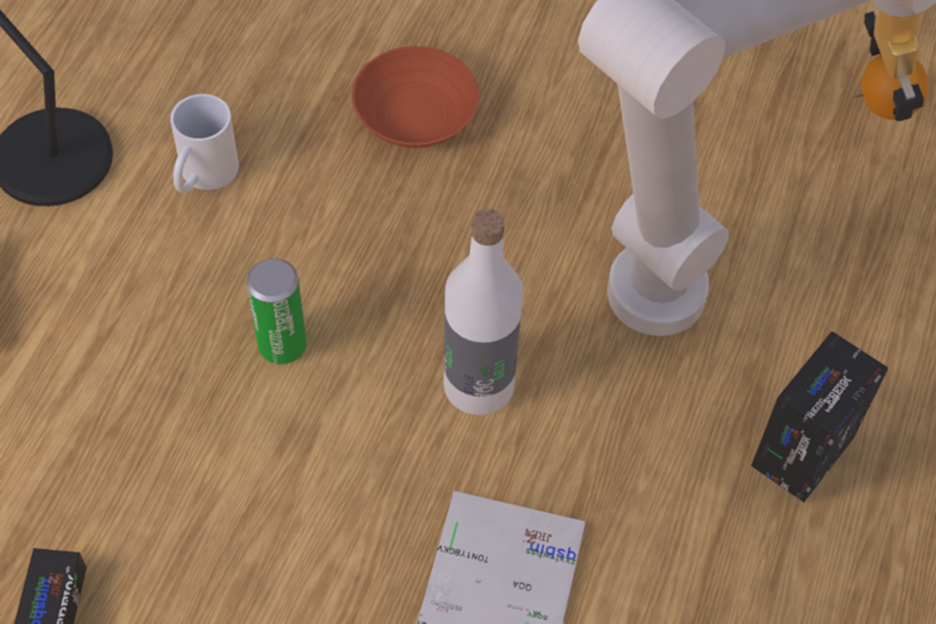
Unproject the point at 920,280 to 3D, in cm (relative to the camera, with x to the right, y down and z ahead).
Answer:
(51.1, -3.6, 177.6)

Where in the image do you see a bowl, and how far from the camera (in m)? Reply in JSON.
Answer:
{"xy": [415, 96], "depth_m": 1.896}

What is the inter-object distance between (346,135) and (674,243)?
18.24 inches

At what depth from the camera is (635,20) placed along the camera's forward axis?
4.216 ft

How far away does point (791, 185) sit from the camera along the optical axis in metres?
1.84

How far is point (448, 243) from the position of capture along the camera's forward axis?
178.8cm

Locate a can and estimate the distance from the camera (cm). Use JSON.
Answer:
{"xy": [277, 310], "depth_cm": 160.3}

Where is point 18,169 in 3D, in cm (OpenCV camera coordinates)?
(-51.7, -16.4, 180.8)

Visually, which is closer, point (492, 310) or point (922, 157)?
point (492, 310)

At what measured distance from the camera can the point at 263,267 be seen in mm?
1605

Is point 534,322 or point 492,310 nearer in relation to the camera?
point 492,310

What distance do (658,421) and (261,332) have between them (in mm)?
430

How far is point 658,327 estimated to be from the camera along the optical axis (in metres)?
1.71

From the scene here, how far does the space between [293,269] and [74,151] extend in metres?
0.38

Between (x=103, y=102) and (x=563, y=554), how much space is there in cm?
78.7

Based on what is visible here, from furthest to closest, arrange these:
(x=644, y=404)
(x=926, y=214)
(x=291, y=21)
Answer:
(x=291, y=21) > (x=926, y=214) > (x=644, y=404)

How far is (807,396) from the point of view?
152.0 cm

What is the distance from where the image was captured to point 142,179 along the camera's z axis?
1826 mm

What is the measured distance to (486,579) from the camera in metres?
1.56
